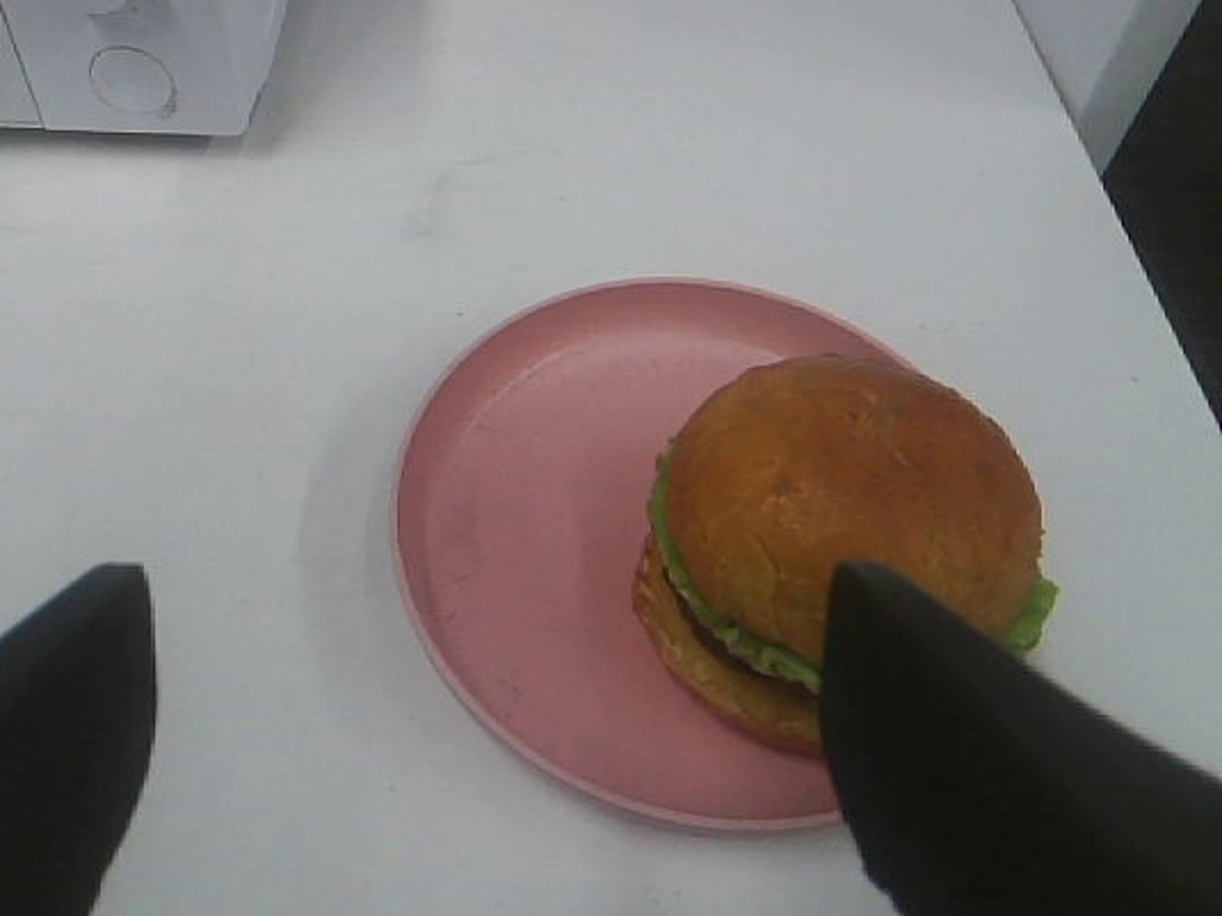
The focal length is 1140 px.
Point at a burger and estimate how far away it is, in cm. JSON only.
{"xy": [837, 496], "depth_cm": 29.9}
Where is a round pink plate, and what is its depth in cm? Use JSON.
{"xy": [515, 508], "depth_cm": 40.8}
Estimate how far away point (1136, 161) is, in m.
0.584
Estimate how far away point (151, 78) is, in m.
0.497
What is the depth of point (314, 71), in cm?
58.2
